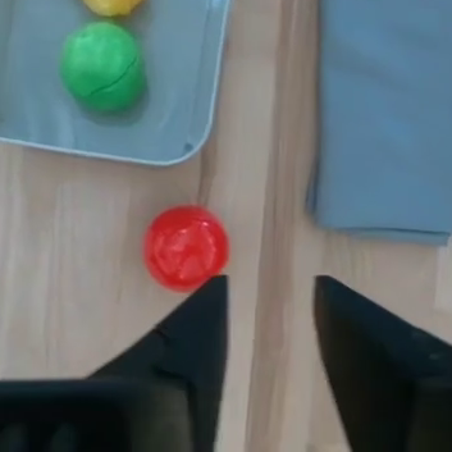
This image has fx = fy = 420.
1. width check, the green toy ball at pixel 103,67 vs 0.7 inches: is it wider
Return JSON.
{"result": true}
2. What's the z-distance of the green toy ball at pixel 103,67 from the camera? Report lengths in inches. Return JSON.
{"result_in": 9.1}
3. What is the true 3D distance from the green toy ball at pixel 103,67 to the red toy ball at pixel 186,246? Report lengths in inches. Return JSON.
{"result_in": 4.4}
